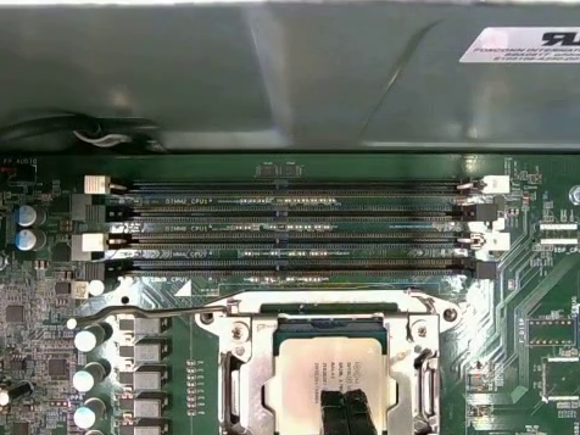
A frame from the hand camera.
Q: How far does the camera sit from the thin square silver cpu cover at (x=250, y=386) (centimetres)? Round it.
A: about 18 cm
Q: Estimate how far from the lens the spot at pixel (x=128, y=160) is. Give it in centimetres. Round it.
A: about 19 cm
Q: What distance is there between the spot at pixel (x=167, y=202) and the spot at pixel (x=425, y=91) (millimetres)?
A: about 112 mm
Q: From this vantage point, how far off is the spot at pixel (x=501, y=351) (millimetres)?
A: about 185 mm
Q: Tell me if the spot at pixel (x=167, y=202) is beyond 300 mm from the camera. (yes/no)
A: no
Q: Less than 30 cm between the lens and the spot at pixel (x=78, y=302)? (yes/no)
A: yes
